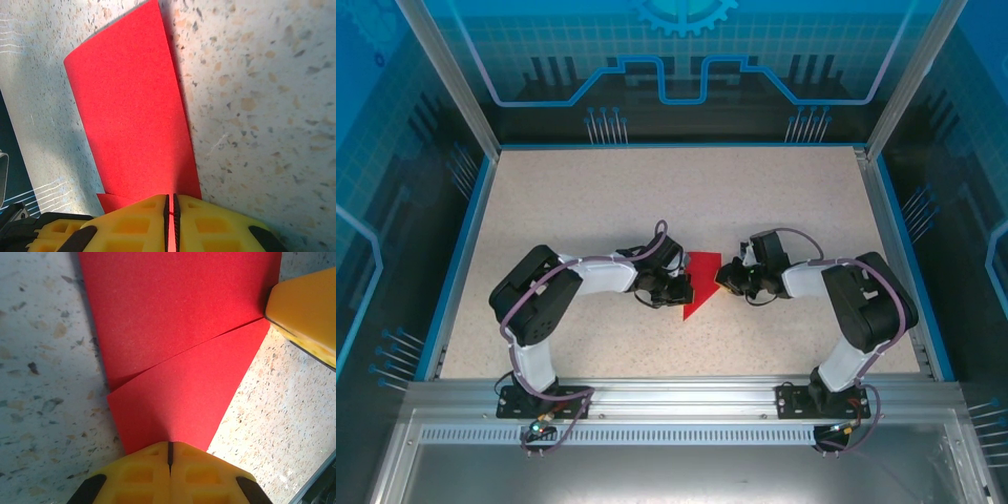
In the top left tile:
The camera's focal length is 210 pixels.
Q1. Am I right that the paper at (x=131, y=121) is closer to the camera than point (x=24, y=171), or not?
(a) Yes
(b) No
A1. (a) Yes

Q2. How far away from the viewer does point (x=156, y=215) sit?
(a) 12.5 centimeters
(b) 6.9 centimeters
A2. (b) 6.9 centimeters

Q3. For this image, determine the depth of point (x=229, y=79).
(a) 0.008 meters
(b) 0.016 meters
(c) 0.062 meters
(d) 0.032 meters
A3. (c) 0.062 meters

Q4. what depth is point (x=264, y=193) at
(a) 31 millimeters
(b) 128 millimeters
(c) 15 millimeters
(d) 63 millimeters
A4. (d) 63 millimeters

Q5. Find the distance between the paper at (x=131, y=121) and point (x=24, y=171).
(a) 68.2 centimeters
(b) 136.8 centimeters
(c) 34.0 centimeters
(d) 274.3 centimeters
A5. (a) 68.2 centimeters

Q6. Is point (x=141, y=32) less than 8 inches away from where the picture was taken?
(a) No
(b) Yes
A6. (b) Yes

